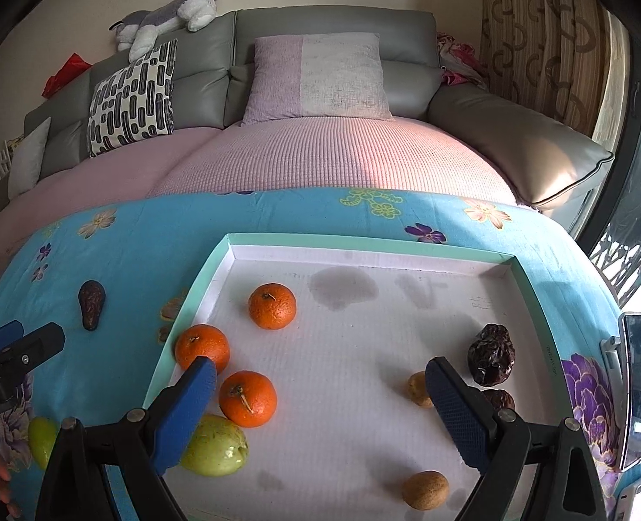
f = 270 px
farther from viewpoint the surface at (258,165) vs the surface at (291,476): surface at (258,165)
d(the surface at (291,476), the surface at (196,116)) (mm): 1021
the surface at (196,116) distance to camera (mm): 782
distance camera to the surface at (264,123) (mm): 630
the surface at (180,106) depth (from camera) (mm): 743
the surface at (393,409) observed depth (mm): 152
